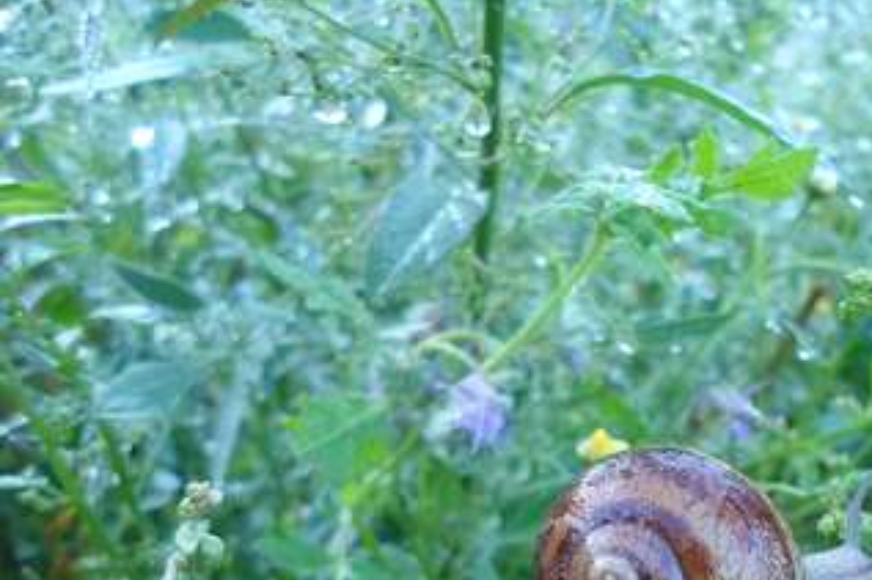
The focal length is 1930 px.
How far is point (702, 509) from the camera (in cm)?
40.7
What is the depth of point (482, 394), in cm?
45.8
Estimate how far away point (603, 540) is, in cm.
40.5
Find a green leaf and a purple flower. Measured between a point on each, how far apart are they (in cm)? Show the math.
Green leaf: pixel (678, 92), depth ≈ 43.4 cm
Purple flower: pixel (477, 410), depth ≈ 45.5 cm
Offset across the image ≈ 8.5 cm
Depth offset = 45.5 − 43.4 = 2.1 cm
Total distance = √(offset across the image² + depth offset²) = √(8.5² + 2.1²) = 8.8 cm
